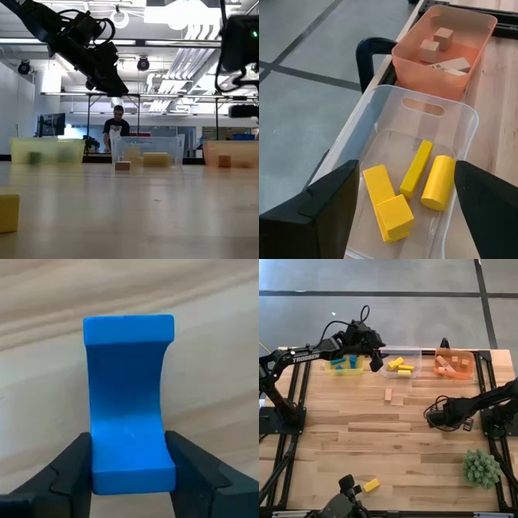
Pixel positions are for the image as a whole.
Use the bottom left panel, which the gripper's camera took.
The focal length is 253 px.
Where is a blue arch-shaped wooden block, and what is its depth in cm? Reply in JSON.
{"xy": [127, 403], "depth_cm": 10.1}
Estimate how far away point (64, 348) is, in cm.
12.4
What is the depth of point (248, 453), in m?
0.130
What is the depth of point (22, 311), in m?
0.121
